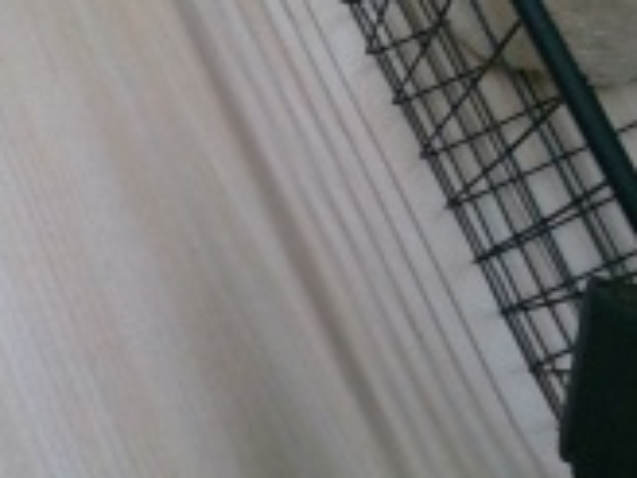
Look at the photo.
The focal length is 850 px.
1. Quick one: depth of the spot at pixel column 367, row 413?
18.7 cm.
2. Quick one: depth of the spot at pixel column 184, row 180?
19.2 cm.
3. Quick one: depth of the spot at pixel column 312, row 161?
19.6 cm.
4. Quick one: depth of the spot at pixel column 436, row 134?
18.9 cm.
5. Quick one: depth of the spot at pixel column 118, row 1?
19.8 cm.
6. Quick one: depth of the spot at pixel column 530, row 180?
20.0 cm.
